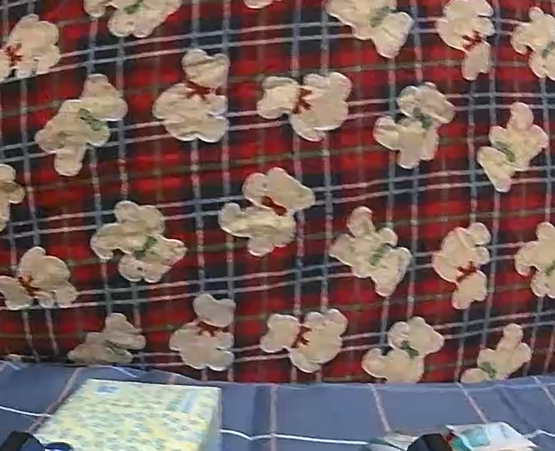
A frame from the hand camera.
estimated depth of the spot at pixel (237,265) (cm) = 42.5
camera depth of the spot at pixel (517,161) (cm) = 43.6
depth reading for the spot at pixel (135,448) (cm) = 21.9
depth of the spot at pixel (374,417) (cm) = 37.9
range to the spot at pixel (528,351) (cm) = 45.8
